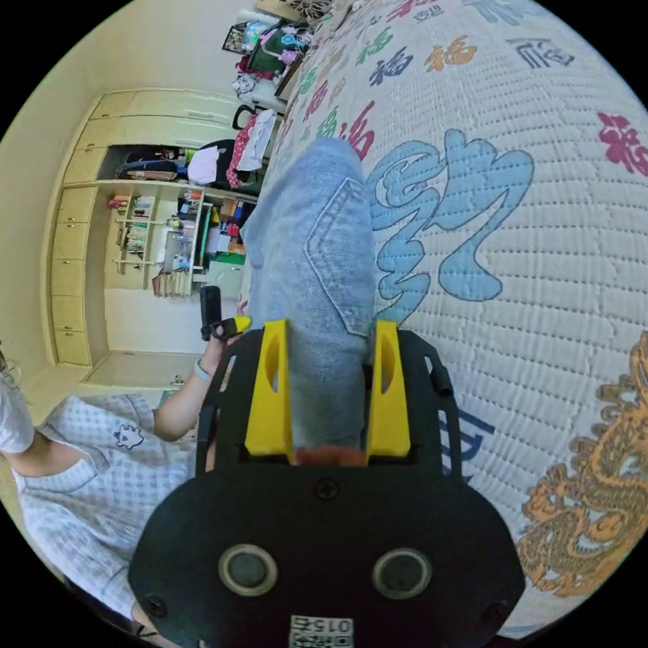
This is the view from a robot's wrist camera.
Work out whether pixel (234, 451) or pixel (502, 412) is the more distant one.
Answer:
Pixel (502, 412).
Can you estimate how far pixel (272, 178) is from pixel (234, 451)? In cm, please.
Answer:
99.3 centimeters.
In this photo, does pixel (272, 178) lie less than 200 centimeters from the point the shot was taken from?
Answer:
Yep.
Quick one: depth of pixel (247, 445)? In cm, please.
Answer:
6.0 centimeters.
